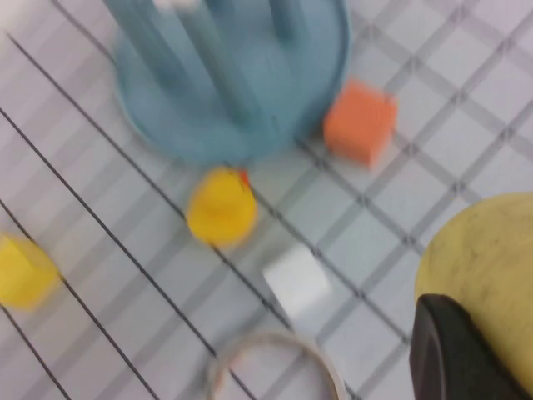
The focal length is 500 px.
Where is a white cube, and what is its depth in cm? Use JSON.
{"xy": [297, 280], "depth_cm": 32.4}
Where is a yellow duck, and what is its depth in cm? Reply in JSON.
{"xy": [221, 208], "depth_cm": 34.8}
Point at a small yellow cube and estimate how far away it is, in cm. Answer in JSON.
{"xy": [26, 270], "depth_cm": 35.5}
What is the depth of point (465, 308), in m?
0.103
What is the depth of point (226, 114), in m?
0.392
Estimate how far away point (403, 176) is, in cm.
35.9
